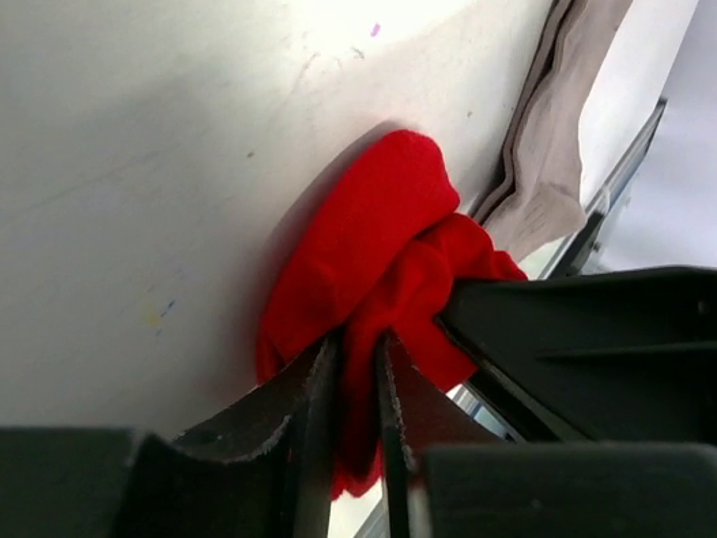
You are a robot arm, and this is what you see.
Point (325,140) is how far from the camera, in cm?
About 11.9 cm from the camera.
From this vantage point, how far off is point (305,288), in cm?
It's roughly 12.4 cm from the lens.
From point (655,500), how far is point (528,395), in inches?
Somewhere around 4.5 in.
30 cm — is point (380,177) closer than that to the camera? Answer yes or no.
yes
